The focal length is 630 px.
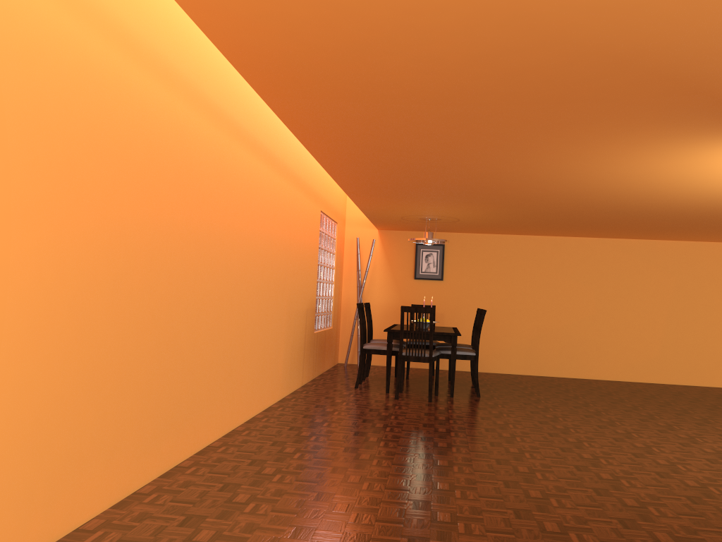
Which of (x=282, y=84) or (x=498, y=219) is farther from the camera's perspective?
(x=498, y=219)

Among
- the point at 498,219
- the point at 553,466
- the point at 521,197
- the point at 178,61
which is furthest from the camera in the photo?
the point at 498,219

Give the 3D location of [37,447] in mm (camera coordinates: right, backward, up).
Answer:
(-1021, -1970, -556)

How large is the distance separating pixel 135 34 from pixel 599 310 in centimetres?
652

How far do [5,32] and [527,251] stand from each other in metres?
6.71

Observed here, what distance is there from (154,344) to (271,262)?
6.18 feet

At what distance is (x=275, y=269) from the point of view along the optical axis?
4710 millimetres

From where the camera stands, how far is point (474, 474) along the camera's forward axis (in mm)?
3149

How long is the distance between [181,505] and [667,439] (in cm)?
331

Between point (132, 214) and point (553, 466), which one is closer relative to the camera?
point (132, 214)

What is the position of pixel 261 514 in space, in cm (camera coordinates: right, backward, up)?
(-39, -244, -95)

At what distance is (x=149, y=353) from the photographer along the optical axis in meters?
2.71

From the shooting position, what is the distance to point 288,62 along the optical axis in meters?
2.30

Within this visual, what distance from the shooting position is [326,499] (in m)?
2.66

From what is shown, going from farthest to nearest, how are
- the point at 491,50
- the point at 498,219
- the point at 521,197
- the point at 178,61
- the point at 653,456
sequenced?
the point at 498,219 > the point at 521,197 > the point at 653,456 > the point at 178,61 > the point at 491,50

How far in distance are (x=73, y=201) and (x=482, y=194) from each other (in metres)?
3.44

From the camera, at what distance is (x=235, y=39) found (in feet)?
6.95

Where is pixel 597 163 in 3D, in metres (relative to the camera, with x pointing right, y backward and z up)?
(1.39, -3.67, 0.63)

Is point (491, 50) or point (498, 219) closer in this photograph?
point (491, 50)

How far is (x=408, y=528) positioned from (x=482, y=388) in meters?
4.05

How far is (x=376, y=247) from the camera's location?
313 inches

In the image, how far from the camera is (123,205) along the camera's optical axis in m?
2.44

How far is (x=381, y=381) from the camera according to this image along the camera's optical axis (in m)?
6.44
